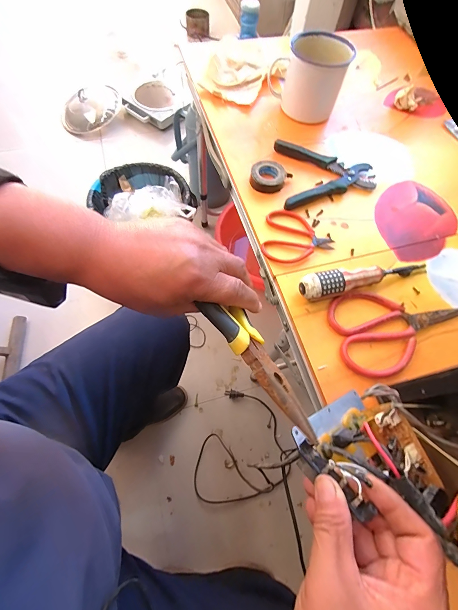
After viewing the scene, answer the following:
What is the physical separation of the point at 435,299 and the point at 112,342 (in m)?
0.458

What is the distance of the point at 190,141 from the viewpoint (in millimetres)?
868

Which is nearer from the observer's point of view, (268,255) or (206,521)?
(268,255)

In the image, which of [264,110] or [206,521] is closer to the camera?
[264,110]

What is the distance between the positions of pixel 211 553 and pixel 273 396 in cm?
70.3

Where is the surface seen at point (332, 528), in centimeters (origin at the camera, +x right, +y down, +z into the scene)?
(6.6, 14.3, 18.6)

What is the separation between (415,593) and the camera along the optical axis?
163mm

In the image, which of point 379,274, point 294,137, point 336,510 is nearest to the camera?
point 336,510

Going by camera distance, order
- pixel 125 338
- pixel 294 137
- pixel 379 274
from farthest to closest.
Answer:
1. pixel 294 137
2. pixel 125 338
3. pixel 379 274

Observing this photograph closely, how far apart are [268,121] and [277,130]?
32mm

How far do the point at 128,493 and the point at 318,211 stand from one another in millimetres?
748

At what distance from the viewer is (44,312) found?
3.138 feet

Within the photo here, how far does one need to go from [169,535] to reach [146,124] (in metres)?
1.461

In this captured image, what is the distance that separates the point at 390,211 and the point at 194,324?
0.628m

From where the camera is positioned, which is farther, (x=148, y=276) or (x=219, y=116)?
(x=219, y=116)

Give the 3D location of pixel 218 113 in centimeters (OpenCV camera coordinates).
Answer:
(-1.9, -35.7, 54.4)

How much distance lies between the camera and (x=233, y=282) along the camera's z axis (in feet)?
0.784

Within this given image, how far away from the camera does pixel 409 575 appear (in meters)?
0.170

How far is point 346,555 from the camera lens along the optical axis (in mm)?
177

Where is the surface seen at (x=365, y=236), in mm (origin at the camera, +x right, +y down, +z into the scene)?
(201, -101, 430)

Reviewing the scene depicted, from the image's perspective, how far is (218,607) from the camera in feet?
1.145

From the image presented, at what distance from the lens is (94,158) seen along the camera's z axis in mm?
1323

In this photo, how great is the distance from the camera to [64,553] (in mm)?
223
